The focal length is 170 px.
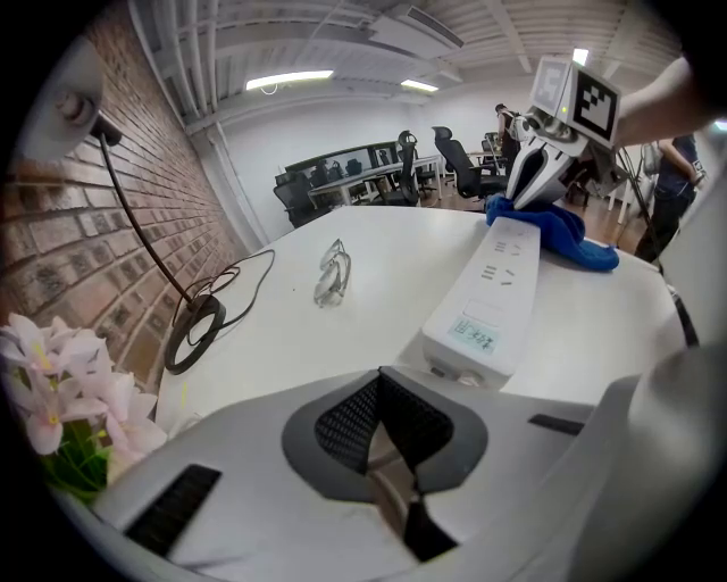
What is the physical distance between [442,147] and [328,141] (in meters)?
2.736

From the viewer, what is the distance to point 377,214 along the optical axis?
0.401m

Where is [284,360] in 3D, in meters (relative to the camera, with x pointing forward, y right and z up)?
(0.137, -0.085, -0.071)

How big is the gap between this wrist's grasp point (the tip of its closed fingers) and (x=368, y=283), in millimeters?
103

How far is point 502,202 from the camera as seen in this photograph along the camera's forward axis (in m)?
0.179

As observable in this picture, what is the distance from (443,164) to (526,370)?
15.375 feet

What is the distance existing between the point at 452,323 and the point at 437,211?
300 mm

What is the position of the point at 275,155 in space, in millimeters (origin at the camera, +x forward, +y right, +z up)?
(2452, -1893, 2396)

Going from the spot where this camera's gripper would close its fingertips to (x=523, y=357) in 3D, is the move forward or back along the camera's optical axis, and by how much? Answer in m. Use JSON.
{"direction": "back", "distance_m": 0.020}

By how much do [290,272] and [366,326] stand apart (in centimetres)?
19.8

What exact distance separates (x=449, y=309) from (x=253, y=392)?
0.564 feet

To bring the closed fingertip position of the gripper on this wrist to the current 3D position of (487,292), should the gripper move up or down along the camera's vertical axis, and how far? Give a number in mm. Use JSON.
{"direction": "up", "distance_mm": 48}

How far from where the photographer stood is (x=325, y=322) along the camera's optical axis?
16.5cm

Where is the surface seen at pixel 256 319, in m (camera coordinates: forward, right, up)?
(0.195, -0.159, -0.048)

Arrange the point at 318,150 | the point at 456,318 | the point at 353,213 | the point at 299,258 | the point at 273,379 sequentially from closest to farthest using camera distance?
the point at 456,318 → the point at 273,379 → the point at 299,258 → the point at 353,213 → the point at 318,150

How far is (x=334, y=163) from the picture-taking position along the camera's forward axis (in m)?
3.253

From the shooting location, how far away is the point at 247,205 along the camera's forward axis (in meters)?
2.452

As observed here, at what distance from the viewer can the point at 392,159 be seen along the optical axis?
12.824 ft

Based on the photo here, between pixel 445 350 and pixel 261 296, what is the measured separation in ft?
0.875

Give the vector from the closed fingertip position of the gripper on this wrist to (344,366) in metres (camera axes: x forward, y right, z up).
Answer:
(0.012, -0.033, -0.010)

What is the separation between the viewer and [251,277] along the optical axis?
0.309 meters

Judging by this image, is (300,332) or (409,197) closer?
(300,332)

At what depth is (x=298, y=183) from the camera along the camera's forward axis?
2.315m

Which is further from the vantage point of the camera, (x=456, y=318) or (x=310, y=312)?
(x=310, y=312)

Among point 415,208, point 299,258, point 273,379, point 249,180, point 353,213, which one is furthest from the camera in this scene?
point 249,180

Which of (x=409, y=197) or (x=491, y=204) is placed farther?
(x=409, y=197)

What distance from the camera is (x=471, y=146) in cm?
307.9
